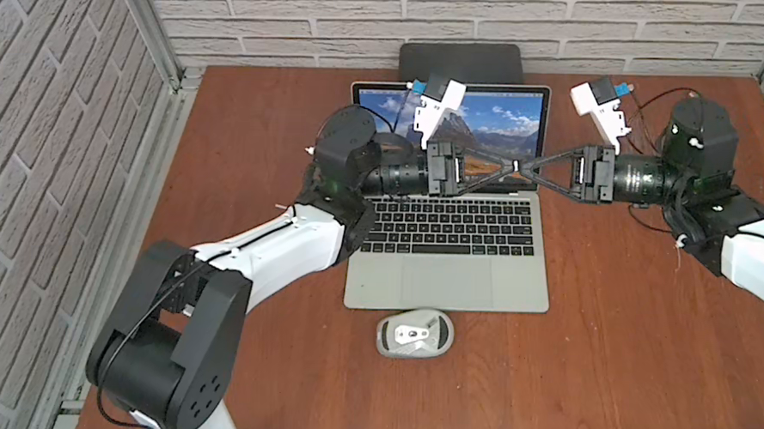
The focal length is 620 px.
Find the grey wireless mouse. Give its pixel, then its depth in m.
(422, 332), 0.863 m
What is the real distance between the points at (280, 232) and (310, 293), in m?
0.376
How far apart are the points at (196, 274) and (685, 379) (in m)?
0.685
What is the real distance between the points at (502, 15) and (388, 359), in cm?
64.0
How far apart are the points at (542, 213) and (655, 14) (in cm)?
44.7
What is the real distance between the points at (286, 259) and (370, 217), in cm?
15.1
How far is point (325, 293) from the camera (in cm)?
94.6
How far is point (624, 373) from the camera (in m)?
0.872
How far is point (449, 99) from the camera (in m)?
0.735
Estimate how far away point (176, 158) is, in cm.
110.8
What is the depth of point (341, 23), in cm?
118.0
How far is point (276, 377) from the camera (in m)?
0.864
